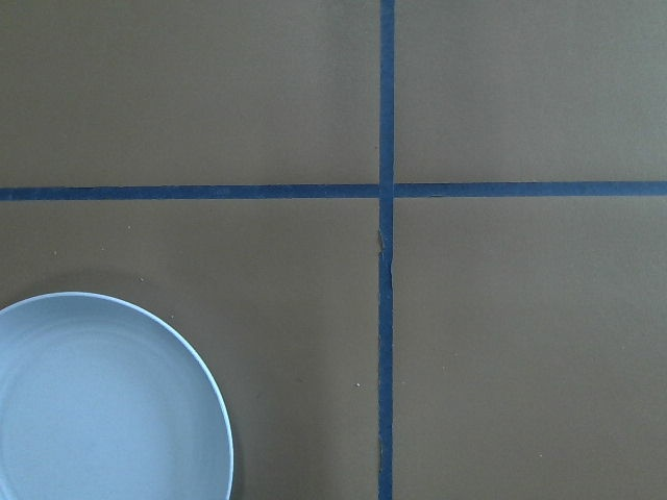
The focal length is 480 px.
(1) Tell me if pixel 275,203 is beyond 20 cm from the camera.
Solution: Yes
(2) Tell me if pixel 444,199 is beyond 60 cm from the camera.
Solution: No
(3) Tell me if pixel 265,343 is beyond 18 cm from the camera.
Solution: Yes
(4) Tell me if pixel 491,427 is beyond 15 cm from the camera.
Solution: Yes
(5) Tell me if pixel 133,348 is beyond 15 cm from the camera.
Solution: Yes
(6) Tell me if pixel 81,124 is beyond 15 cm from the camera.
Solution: Yes
